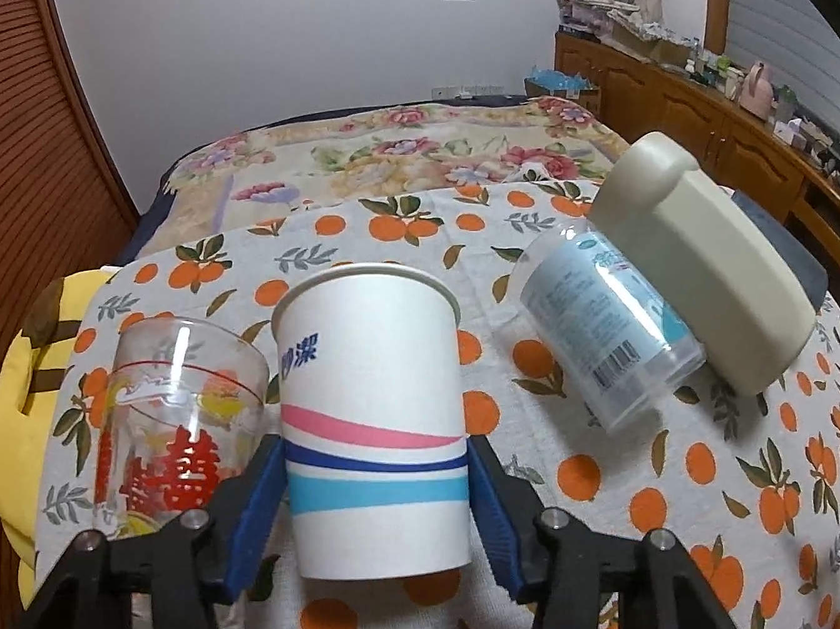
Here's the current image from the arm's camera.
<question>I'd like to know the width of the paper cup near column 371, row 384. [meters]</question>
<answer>roughly 0.051 meters</answer>
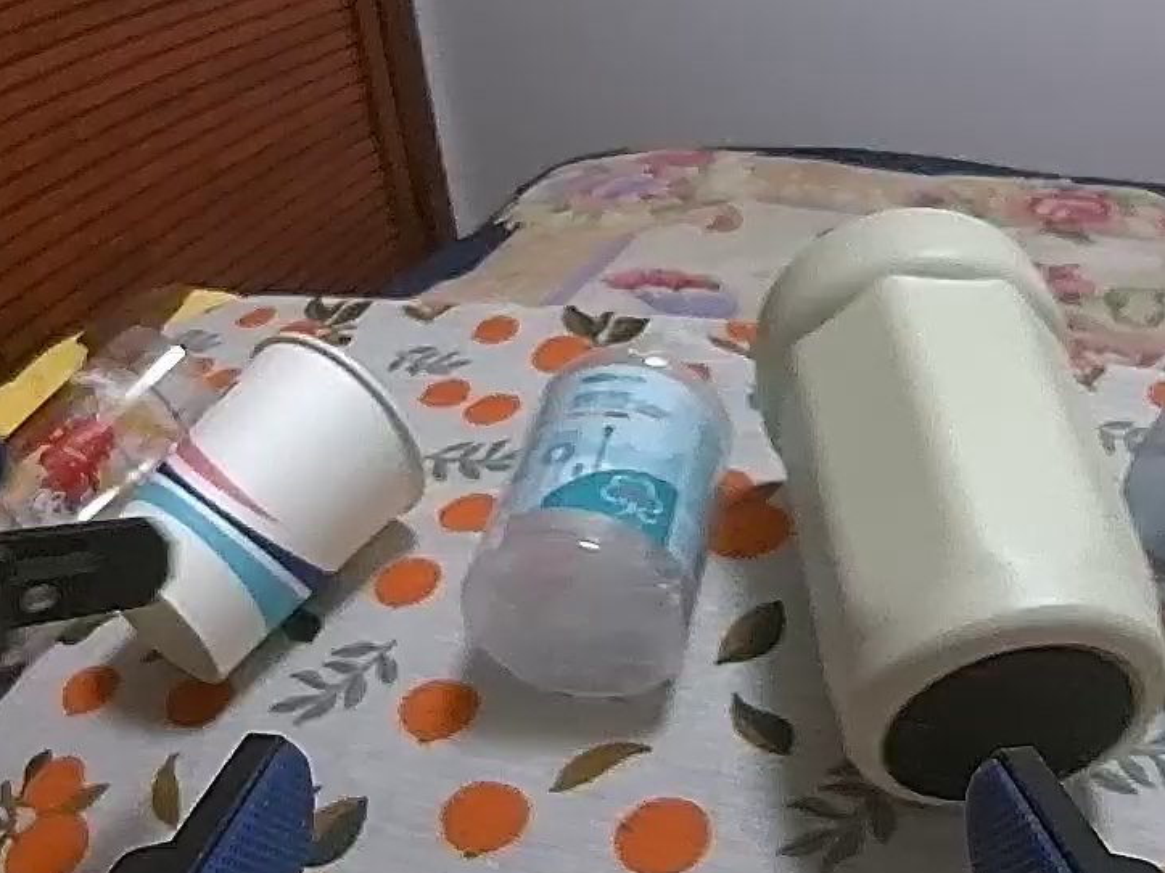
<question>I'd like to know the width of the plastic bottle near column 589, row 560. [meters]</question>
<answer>roughly 0.048 meters</answer>
